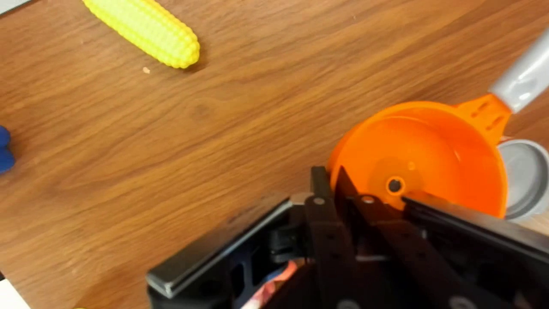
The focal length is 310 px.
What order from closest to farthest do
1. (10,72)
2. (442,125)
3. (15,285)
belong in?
(442,125)
(10,72)
(15,285)

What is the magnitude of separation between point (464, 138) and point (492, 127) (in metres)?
0.018

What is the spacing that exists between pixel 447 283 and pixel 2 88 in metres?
0.296

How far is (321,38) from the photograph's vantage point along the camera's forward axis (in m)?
0.245

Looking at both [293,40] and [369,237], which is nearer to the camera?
[369,237]

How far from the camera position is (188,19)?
232mm

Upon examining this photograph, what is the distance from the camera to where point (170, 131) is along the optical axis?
0.814 feet

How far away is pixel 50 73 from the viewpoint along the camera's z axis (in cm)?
23.0

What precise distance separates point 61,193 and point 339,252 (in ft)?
0.810

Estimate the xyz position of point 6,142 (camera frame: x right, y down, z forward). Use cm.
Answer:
(-19.9, -1.0, 23.3)

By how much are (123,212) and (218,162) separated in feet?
0.290

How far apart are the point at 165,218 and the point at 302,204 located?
6.78 inches

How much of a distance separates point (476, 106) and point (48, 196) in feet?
0.999

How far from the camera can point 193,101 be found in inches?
9.65

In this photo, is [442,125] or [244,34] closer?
[442,125]

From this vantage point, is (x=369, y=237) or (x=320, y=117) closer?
(x=369, y=237)

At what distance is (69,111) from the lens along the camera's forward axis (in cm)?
23.7

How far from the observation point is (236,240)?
0.329 feet

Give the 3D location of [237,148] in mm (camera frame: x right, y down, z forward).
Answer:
(-32, -6, 257)

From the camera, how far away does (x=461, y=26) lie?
253mm

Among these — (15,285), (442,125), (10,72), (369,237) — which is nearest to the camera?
(369,237)

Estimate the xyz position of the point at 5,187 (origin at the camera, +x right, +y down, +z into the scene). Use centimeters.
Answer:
(-21.0, 2.5, 24.5)

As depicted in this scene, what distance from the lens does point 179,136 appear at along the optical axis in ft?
0.820
